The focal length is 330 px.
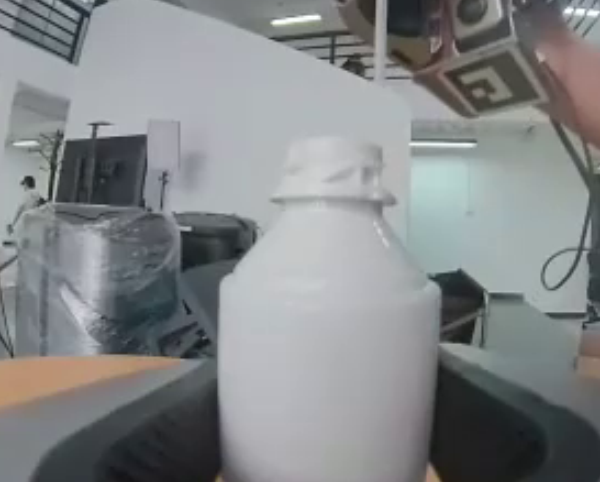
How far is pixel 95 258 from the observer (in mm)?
1527

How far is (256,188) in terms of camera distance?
135.58 inches

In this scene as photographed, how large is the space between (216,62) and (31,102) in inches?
147.15

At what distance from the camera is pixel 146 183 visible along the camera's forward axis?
3.51 m

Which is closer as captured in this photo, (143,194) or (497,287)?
(143,194)

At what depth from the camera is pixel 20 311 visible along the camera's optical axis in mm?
1646

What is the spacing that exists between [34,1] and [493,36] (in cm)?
670.4

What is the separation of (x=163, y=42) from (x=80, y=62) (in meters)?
1.91

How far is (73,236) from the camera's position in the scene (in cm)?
153.1

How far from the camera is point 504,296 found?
5754 millimetres

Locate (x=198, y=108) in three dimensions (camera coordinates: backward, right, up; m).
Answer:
(-3.650, -1.225, 1.540)

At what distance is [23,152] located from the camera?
7517 mm

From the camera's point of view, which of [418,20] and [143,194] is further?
[143,194]

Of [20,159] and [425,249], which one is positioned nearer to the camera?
[425,249]

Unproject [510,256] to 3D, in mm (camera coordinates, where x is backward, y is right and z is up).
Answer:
(-5687, 4013, -403)

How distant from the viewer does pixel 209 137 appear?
3611mm

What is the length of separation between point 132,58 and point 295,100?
2710 mm

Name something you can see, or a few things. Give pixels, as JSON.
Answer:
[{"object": "white spray bottle", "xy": [326, 401]}]
